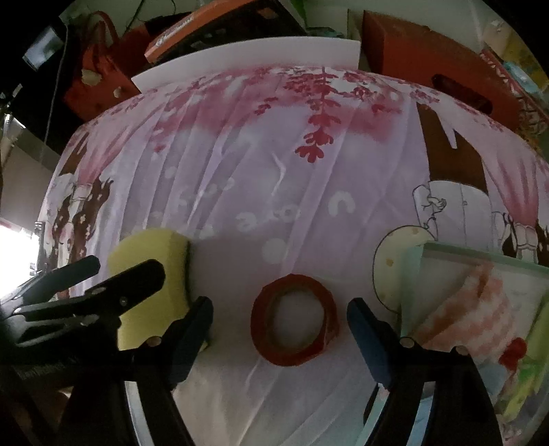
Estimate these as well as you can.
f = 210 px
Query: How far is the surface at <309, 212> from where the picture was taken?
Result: 150 mm
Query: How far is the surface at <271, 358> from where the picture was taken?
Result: 112 mm
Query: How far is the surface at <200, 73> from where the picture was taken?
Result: 241 mm
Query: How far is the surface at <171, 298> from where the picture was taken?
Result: 119 mm
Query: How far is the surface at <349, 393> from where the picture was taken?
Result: 112 mm
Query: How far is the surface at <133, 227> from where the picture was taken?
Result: 170 mm
